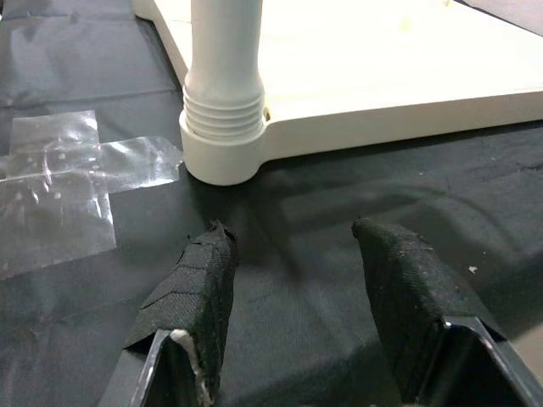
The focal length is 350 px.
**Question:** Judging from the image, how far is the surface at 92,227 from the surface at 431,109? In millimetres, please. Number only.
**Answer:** 235

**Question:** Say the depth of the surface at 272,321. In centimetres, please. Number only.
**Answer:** 14.8

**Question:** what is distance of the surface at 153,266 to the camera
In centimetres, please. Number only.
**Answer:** 15.9

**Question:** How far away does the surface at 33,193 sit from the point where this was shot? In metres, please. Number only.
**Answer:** 0.182

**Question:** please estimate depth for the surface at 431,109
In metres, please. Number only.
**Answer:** 0.252

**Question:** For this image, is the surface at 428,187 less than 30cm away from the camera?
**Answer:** yes

